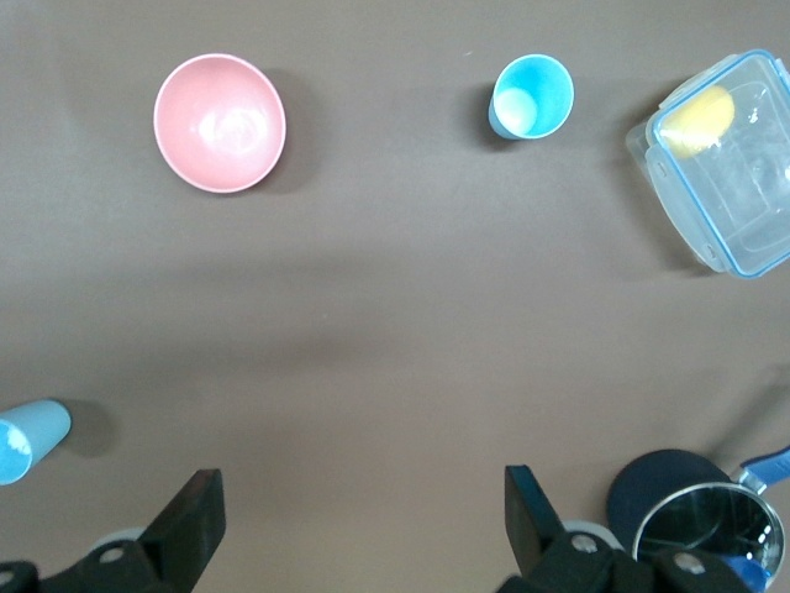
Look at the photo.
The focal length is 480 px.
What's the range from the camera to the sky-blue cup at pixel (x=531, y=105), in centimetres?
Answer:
The depth is 52.1cm.
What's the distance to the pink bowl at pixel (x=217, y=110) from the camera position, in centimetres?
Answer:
Approximately 51.2cm.
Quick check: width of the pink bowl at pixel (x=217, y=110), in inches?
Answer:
Around 5.2in, I'd say.
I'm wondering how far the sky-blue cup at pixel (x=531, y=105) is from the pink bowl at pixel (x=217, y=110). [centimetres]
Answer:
Close to 34.1cm.
